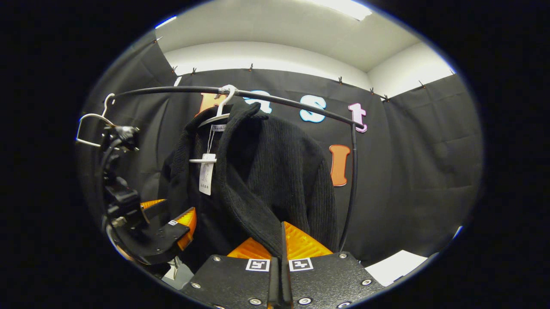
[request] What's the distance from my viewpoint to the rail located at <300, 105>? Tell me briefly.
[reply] Depth: 345 mm.
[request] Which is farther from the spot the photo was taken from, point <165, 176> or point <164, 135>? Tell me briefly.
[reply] My answer is point <164, 135>.
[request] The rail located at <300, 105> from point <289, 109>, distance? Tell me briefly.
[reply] I'd say 614 mm.
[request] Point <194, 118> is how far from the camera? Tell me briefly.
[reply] I'd estimate 260 mm.
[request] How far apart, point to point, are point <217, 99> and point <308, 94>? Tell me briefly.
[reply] 691 mm
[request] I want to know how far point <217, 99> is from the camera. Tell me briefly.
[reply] Somewhere near 867 mm.
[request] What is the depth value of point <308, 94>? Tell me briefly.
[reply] 938 mm.
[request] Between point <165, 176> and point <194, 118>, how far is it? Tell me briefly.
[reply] It comes to 191 mm.
